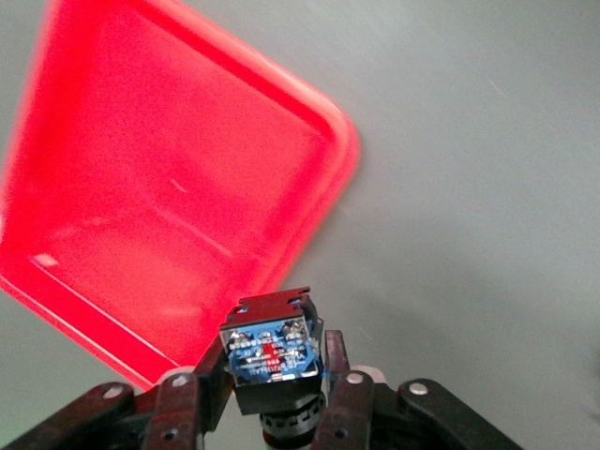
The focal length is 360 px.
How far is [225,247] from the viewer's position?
33.4cm

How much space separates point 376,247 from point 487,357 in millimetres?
135

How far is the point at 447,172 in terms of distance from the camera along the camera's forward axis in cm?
27.8

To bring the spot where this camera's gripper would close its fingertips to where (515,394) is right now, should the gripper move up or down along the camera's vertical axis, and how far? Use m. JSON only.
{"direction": "down", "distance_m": 0.081}

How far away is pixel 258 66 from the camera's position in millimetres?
280

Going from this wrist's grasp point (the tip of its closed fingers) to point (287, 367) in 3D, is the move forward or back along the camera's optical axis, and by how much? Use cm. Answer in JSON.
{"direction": "back", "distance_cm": 1.9}

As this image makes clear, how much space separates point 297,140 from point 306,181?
3.4 cm

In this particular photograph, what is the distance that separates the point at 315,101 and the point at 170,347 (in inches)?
11.22

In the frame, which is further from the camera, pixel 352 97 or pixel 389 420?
pixel 352 97

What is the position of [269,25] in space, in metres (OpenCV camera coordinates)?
(-0.026, -0.157, 0.278)

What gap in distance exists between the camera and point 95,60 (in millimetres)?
315

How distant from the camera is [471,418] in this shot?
9.5 centimetres

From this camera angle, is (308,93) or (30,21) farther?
(30,21)

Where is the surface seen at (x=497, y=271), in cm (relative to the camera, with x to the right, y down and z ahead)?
(15.5, 3.4, 28.9)

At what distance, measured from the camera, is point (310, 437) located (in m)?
0.15

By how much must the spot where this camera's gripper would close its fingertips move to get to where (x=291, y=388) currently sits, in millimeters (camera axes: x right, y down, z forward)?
(6, 2, -18)

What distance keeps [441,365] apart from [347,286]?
109 millimetres

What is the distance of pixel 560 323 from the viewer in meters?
0.29

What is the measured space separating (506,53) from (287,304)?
23.3 centimetres

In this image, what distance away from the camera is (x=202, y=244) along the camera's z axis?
33.9 cm

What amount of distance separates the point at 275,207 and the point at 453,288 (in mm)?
164

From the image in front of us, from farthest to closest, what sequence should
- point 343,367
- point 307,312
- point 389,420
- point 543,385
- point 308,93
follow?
point 543,385 > point 308,93 > point 307,312 > point 343,367 > point 389,420

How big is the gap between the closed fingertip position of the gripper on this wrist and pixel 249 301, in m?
0.03

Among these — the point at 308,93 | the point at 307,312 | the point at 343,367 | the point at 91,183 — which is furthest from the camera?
the point at 91,183

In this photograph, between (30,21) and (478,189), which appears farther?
(30,21)

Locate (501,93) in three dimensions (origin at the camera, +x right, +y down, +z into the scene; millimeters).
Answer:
(141, -97, 256)

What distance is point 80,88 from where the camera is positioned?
0.32 m
